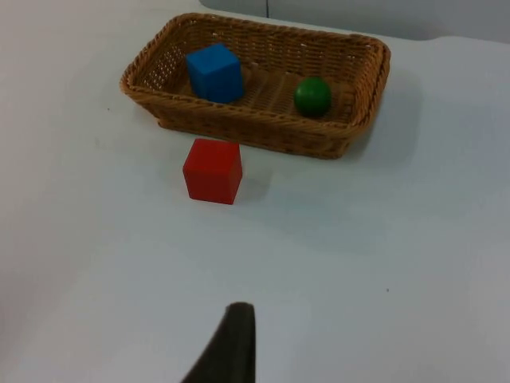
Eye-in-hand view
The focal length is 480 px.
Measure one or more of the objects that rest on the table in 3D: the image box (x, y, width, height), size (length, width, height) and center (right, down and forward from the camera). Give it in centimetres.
red cube: [183, 139, 59, 65]; [5.2, 4.5, 5.0]; [-4.2, -1.8, 51.6] cm

